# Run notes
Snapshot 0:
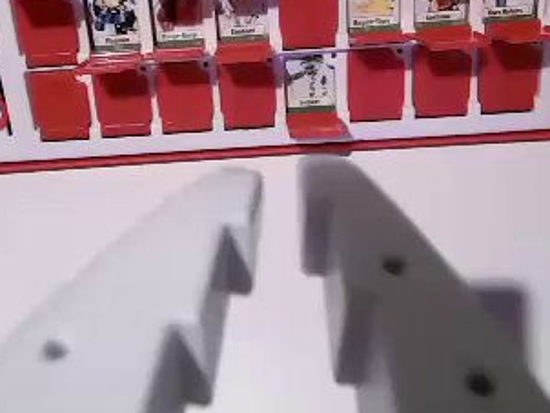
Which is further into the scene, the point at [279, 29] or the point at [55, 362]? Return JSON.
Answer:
{"value": "point at [279, 29]"}
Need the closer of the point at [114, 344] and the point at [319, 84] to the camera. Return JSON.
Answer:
{"value": "point at [114, 344]"}
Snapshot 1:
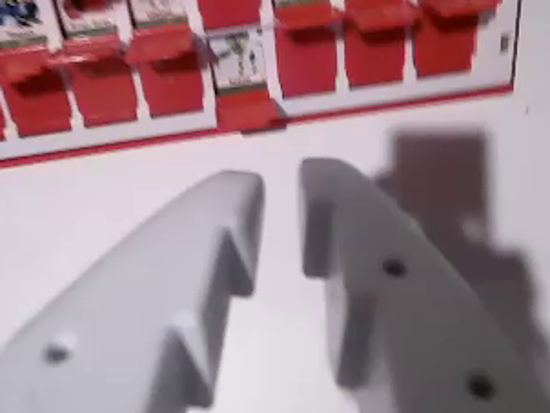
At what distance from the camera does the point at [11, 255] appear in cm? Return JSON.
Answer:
{"value_cm": 29.4}
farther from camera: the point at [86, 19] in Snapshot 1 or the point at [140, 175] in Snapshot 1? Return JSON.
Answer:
{"value": "point at [140, 175] in Snapshot 1"}
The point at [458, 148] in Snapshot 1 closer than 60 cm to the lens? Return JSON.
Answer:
{"value": true}
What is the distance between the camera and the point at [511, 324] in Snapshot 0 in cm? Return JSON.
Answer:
{"value_cm": 30.2}
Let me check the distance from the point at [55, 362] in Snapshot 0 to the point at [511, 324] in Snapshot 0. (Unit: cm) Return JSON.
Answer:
{"value_cm": 27.1}
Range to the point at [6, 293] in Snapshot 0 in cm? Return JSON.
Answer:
{"value_cm": 30.4}
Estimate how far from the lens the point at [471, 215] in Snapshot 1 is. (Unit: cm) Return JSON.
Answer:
{"value_cm": 30.3}
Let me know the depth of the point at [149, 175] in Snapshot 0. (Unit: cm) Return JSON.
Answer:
{"value_cm": 32.1}
